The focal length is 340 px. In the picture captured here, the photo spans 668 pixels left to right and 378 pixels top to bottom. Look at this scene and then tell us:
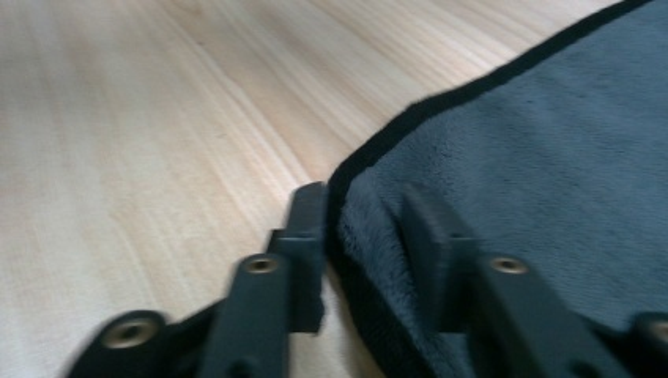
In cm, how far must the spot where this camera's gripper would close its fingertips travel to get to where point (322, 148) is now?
3.5

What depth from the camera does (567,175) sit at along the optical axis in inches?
4.21

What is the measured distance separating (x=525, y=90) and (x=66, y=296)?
0.184 m

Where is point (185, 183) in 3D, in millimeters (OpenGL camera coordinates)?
(-56, 2, -128)

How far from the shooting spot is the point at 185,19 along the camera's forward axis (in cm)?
18.4

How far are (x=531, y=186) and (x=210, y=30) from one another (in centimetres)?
16.7

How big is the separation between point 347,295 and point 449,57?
0.427 feet

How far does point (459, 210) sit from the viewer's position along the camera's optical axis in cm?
9.9

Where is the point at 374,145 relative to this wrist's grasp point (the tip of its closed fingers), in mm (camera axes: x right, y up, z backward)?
(6, 22, -10)

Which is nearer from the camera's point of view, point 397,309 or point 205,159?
point 397,309

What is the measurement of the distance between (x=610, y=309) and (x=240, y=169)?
0.121 m

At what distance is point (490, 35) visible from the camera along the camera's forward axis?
0.570 feet

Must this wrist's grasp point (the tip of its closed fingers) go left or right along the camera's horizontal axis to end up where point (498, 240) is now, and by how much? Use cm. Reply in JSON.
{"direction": "right", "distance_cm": 3.7}

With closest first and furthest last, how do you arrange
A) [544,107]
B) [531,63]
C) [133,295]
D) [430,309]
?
[430,309] → [133,295] → [544,107] → [531,63]

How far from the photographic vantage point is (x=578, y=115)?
13.1 centimetres

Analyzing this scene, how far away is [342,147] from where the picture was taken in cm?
13.6

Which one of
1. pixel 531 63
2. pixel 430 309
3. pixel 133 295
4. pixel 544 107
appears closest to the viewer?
pixel 430 309

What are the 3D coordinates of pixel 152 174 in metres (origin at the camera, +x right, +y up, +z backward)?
(-0.069, 0.006, -0.131)

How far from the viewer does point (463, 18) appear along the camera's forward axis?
0.182 meters

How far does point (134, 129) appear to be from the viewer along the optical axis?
0.143 meters

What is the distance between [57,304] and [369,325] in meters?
0.097

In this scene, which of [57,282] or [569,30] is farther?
[569,30]

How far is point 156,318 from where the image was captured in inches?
2.28

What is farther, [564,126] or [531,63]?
[531,63]

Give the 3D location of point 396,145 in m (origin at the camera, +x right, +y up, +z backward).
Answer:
(0.022, 0.015, -0.121)

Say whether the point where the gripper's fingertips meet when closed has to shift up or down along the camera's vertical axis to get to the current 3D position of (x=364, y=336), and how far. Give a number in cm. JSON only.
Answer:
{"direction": "down", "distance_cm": 2.9}

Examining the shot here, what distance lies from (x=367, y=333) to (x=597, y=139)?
108 millimetres
